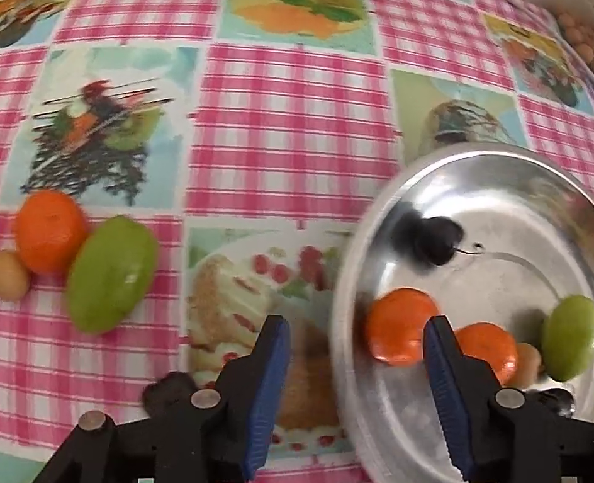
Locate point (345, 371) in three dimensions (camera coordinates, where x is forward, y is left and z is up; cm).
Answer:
(15.0, -1.9, -5.3)

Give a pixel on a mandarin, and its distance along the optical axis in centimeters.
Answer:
(50, 230), 14.8 centimeters

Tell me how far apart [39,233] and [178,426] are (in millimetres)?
125

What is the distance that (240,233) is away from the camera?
0.195 metres

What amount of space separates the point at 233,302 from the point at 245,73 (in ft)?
0.461

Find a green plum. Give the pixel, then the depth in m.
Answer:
(112, 273), 0.148 m

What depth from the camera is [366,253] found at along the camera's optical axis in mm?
169

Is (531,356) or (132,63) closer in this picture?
(531,356)

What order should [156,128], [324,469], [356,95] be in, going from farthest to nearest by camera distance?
[356,95], [156,128], [324,469]

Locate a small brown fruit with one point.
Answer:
(7, 273)

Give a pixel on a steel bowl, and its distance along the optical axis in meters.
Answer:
(513, 184), 0.217 meters

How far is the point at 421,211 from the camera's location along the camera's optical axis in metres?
0.204

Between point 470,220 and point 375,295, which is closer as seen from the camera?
point 375,295

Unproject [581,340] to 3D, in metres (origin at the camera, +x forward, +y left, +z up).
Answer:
(0.172, -0.159, -0.059)

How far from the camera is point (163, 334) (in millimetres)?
173

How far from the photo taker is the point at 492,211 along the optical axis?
0.727 feet

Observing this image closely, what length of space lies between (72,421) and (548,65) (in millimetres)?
471

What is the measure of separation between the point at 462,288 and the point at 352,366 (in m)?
0.092

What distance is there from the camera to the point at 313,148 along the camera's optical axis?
0.218 m

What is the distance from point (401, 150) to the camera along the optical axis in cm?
22.9

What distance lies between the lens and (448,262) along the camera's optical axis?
0.644ft
